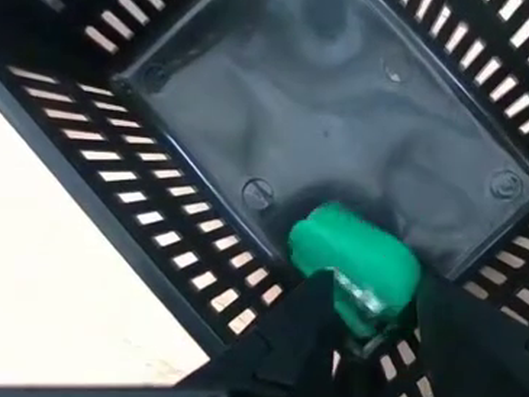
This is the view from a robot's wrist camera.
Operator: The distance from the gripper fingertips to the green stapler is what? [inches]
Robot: 0.8 inches
